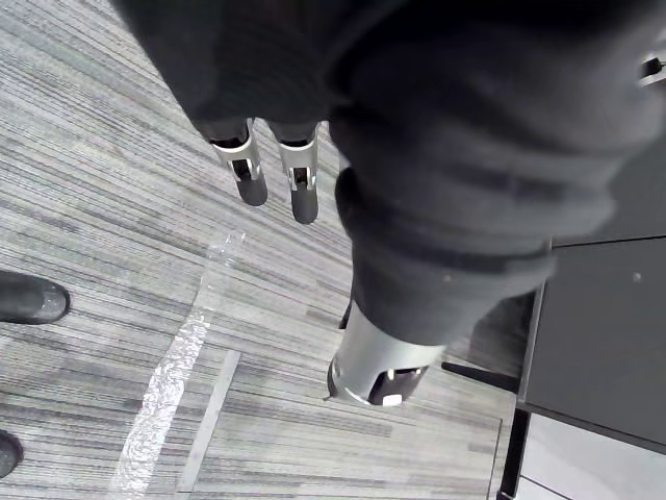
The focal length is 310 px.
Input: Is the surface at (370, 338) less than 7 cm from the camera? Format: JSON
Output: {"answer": false}
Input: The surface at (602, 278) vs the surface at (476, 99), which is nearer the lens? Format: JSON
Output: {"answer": "surface at (476, 99)"}
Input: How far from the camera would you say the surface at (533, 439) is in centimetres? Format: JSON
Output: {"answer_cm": 102.1}
